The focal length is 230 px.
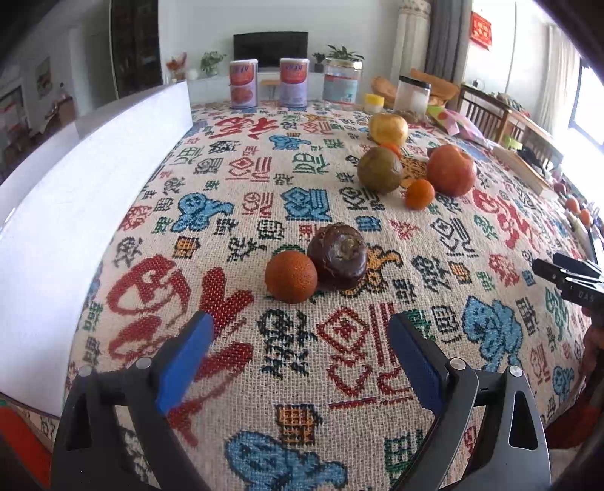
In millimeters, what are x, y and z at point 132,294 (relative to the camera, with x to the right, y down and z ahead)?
(-124, 33, 139)

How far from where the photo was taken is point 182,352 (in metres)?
0.075

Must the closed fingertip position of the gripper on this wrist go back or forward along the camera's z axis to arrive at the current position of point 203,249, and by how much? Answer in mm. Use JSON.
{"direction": "forward", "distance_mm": 41}

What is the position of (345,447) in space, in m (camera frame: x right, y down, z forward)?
(0.024, 0.101, 0.086)

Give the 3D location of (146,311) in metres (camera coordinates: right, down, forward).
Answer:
(-0.105, 0.042, 0.132)

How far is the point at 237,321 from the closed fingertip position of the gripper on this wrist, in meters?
0.039

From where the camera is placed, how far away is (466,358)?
0.114 m

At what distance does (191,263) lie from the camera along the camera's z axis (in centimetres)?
16.1

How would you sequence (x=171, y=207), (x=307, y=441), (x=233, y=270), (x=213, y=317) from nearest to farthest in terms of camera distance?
(x=307, y=441) < (x=213, y=317) < (x=233, y=270) < (x=171, y=207)

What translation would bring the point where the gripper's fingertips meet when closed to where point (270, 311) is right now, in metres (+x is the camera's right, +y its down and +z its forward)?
(-0.018, 0.003, 0.010)

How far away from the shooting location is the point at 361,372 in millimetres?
115

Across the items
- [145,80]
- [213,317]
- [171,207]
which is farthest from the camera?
[145,80]

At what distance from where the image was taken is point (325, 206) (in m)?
0.212

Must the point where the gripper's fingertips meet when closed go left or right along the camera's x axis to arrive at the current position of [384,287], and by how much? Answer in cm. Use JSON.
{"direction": "right", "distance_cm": 6.0}

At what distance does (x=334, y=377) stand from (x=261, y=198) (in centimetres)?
16.8

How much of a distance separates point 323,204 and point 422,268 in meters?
0.106

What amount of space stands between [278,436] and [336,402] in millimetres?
36

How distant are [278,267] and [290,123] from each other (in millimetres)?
337

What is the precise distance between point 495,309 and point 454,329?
0.182 ft

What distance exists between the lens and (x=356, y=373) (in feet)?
0.377

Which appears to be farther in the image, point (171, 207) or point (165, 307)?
point (171, 207)

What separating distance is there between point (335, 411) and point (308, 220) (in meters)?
0.148

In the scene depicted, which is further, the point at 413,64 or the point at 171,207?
the point at 413,64

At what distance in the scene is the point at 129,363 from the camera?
0.347ft

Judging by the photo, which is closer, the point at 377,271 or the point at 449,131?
the point at 377,271

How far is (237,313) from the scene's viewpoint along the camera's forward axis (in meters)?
0.138

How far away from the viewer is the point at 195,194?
0.220 m
